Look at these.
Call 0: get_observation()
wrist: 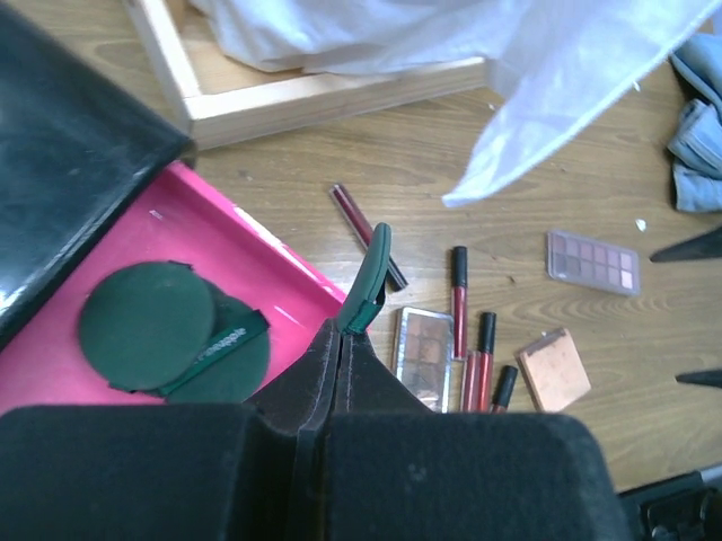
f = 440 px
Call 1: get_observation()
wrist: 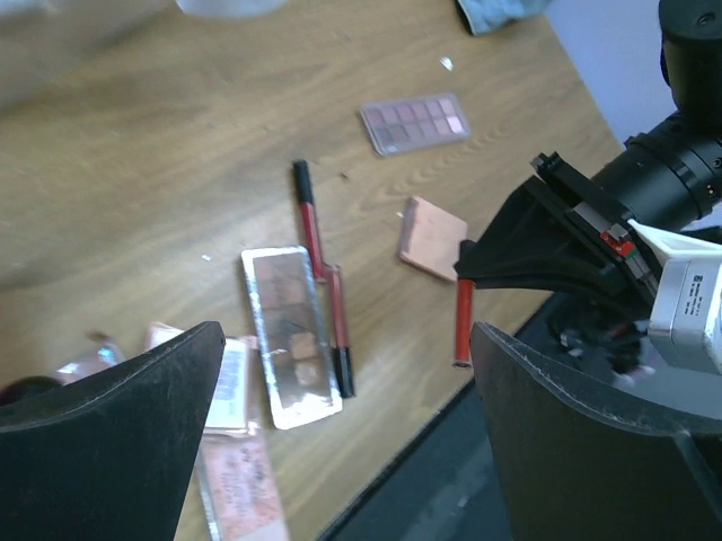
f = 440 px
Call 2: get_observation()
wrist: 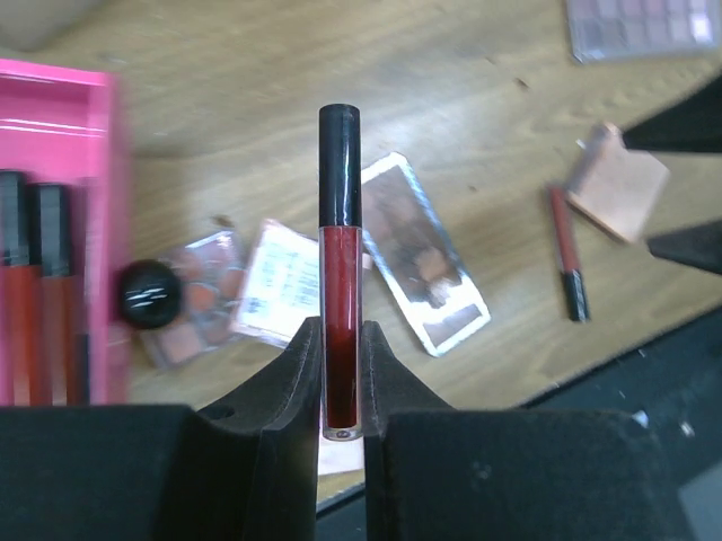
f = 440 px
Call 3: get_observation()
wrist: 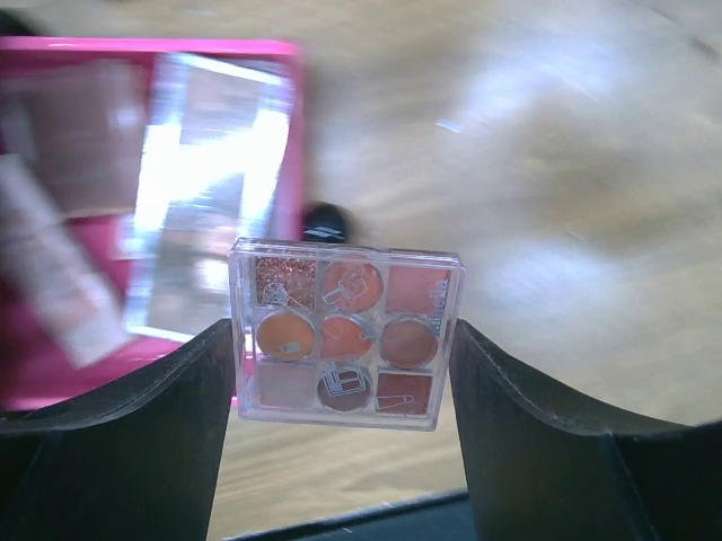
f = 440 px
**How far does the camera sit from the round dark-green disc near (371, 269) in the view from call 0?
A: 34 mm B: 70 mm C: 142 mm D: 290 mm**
C

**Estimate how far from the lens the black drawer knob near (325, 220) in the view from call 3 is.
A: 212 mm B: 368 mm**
A

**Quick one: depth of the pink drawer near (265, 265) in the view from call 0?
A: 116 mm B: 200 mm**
B

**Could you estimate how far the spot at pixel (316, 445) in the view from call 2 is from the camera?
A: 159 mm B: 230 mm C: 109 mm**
C

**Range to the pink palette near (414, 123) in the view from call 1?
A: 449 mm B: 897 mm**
A

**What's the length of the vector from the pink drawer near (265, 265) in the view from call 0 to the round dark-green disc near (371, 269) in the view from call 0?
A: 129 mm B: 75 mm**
B

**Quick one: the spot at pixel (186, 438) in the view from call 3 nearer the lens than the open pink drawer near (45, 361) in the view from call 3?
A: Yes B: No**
A

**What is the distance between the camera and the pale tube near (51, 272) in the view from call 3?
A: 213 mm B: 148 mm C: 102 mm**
A

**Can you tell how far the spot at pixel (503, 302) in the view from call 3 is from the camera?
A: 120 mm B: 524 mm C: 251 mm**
C

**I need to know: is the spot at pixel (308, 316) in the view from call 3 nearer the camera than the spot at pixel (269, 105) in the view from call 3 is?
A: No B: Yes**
B

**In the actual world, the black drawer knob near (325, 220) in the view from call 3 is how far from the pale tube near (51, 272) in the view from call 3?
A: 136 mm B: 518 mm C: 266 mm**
A

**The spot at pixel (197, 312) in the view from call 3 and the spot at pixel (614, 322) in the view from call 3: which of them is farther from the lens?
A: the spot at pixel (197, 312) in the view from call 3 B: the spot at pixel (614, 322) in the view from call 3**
B

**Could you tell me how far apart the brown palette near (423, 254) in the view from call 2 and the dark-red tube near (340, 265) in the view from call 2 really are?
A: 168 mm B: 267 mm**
A

